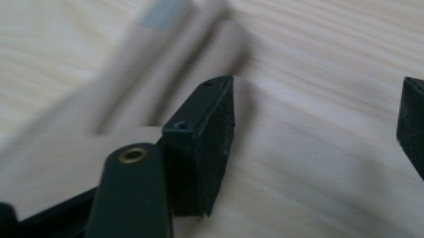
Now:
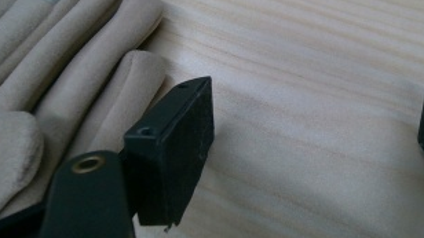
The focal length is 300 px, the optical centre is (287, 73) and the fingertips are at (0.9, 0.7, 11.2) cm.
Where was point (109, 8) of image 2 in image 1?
[205, 38]
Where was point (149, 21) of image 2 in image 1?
[239, 50]
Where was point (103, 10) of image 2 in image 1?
[202, 39]
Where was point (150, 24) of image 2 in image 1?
[238, 51]
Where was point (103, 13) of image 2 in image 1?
[202, 42]
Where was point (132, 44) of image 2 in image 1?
[226, 70]
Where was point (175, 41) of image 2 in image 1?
[258, 67]
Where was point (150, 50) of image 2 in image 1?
[240, 75]
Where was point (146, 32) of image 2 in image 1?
[236, 59]
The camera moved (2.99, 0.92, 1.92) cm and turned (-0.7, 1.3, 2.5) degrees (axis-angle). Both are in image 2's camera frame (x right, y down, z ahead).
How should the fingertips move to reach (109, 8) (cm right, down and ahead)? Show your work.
Match in image 1: (205, 38)
Lens distortion: small
With the camera's turn undone = (205, 38) rotated by (0.7, -1.3, -2.5) degrees = (196, 38)
Shift in x = 196 − 109 = 87 px
Pixels from centre = 196 − 287 = -91 px
Depth = (focal length × move right − pixels from centre × move ahead) ÷ shift = (300 × 2.99 − (-91) × 1.92) ÷ 87 = (897 − (-174.72)) ÷ 87 = 1071.72 ÷ 87 = 12.3 cm
Right of the camera = (x − centre x) × depth ÷ focal length = (109 − 287) × 12.3 ÷ 300 = -7.3 cm
Down from the camera = (y − centre y) × depth ÷ focal length = (8 − 73) × 12.3 ÷ 300 = -2.7 cm
Offset = (right, down, depth) − fingertips = (-7.3, -2.7, 12.3) − (0.9, 0.7, 11.2) = (-8.2, -3.4, 1.1) cm
Between the fingers? no
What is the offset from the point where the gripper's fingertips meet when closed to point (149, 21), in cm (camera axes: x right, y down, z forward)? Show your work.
Match in image 1: (239, 50)
Lens distortion: small
With the camera's turn undone = (239, 50) rotated by (0.7, -1.3, -2.5) degrees = (231, 48)
Shift in x = 231 − 149 = 82 px
Pixels from centre = 231 − 287 = -56 px
Depth = (focal length × move right − pixels from centre × move ahead) ÷ shift = (300 × 2.99 − (-56) × 1.92) ÷ 82 = (897 − (-107.52)) ÷ 82 = 1004.52 ÷ 82 = 12.3 cm
Right of the camera = (x − centre x) × depth ÷ focal length = (149 − 287) × 12.3 ÷ 300 = -5.7 cm
Down from the camera = (y − centre y) × depth ÷ focal length = (21 − 73) × 12.3 ÷ 300 = -2.1 cm
Offset = (right, down, depth) − fingertips = (-5.7, -2.1, 12.3) − (0.9, 0.7, 11.2) = (-6.6, -2.8, 1.1) cm
Between the fingers? no
